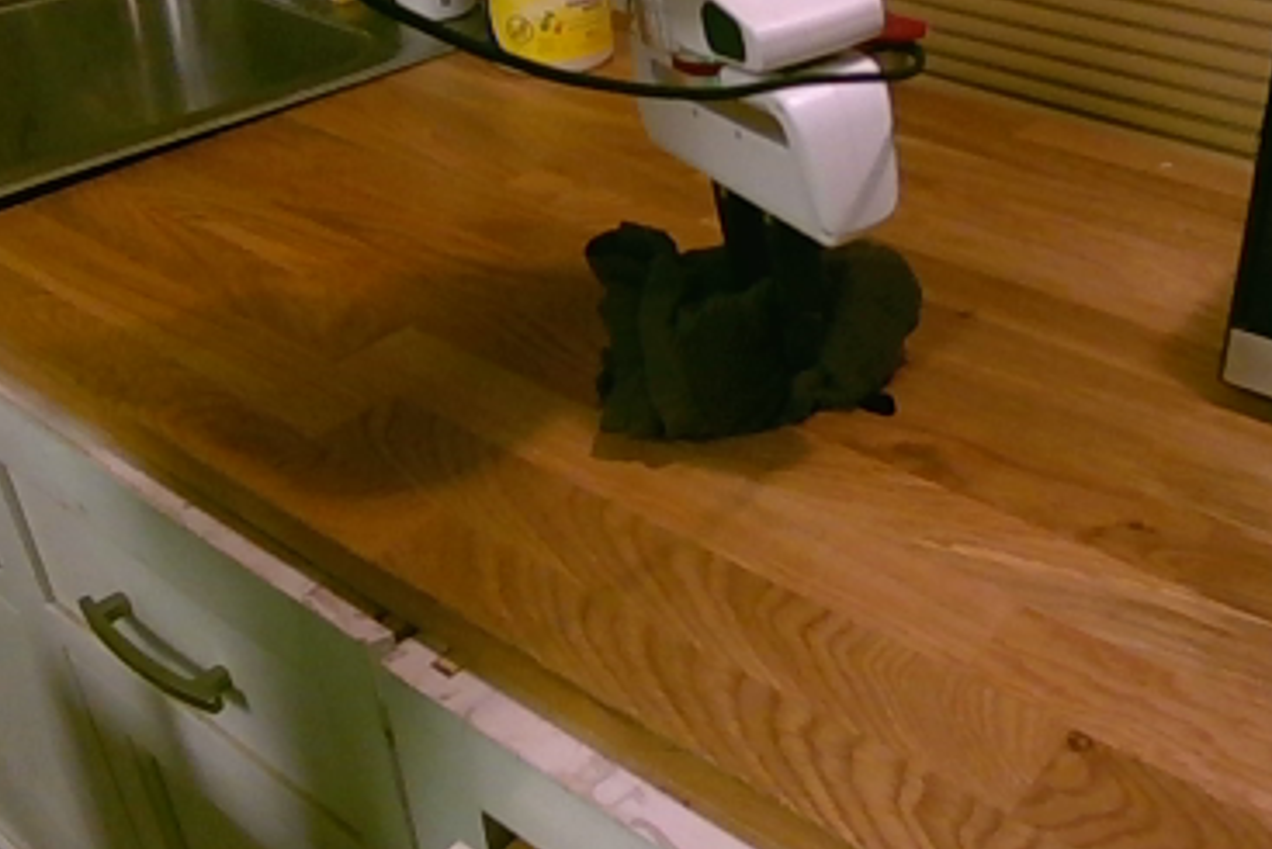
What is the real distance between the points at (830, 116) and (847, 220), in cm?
4.4
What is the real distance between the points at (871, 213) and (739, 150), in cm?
8.4
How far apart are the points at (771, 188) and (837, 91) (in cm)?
6.8
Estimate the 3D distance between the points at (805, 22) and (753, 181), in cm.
9.7
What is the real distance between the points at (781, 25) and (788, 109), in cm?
3.3
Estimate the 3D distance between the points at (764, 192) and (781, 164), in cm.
2.9
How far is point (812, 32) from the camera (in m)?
0.55
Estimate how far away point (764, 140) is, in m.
0.60
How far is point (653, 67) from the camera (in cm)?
69.1
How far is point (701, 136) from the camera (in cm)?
66.4
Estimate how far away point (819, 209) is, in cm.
56.9
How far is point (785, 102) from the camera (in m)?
0.55
